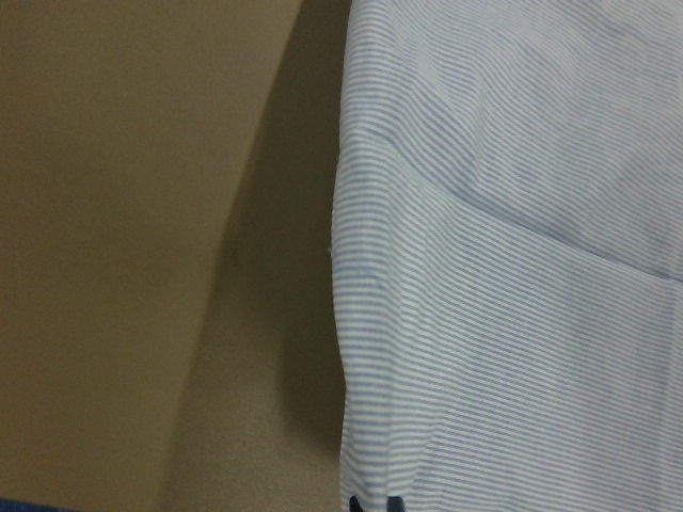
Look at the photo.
range delta the surface at (622, 113) minus the surface at (241, 115)	50 millimeters
nearest to cam (the surface at (125, 228)|the surface at (367, 345))	the surface at (367, 345)
the surface at (568, 101) camera distance	234 millimeters
the surface at (280, 173) depth estimate	196 millimeters
distance from the surface at (622, 113) to the surface at (241, 115)	183 millimeters
the surface at (672, 58) distance from lens	251 millimeters
straight-line distance the surface at (125, 228) to the surface at (568, 101)	203 millimeters
d(the surface at (672, 58), the surface at (280, 173))	212 millimeters
